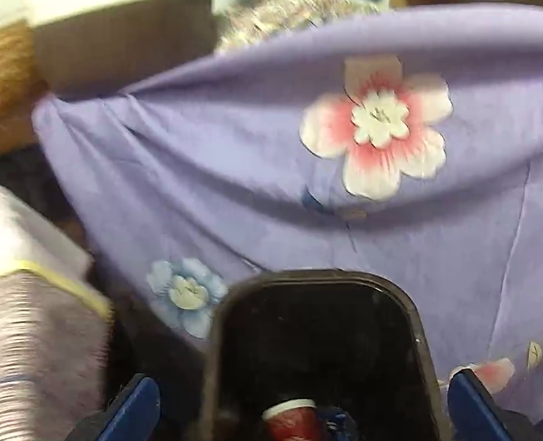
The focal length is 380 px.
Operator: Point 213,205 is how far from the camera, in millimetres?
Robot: Point 213,205 sits about 491 mm away.
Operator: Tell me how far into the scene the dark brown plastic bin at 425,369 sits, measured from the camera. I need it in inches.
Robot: The dark brown plastic bin at 425,369 sits about 12 in away.
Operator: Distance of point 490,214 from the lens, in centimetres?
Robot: Estimated at 38 cm.
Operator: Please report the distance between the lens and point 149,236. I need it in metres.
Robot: 0.53 m.
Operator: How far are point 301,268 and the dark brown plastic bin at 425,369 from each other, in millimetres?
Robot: The distance is about 240 mm.
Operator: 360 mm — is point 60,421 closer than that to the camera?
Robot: Yes
